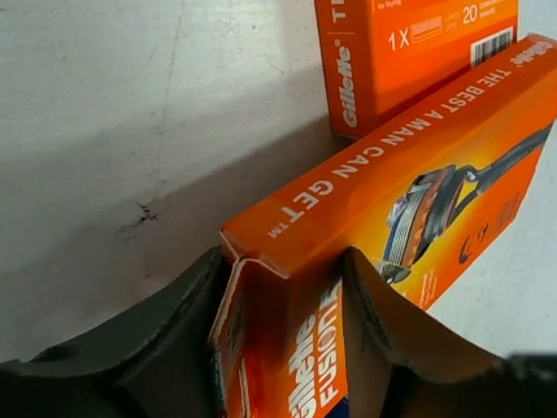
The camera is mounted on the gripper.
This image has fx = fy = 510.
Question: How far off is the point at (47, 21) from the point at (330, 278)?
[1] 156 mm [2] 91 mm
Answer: 2

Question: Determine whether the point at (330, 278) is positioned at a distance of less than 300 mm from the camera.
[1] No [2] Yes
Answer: 2

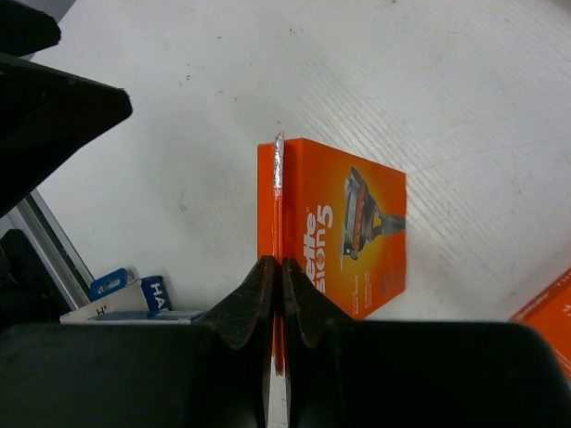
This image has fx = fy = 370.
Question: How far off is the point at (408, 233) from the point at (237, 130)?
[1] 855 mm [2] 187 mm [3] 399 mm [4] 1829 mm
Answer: 2

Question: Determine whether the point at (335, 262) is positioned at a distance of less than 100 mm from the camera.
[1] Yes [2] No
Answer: 2

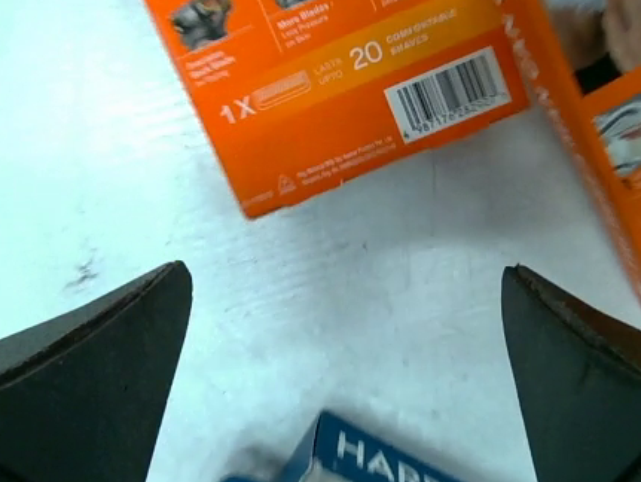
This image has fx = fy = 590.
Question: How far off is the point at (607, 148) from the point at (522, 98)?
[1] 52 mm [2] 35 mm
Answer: 2

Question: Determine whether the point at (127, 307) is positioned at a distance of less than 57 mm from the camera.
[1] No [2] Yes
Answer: 1

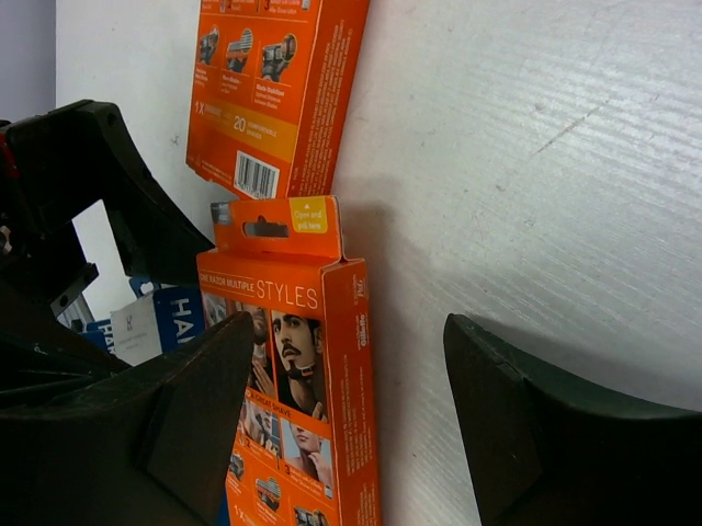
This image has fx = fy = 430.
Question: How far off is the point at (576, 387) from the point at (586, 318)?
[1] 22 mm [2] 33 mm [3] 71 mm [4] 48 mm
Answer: 4

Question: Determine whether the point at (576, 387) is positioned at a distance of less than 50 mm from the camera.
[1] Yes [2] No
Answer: 2

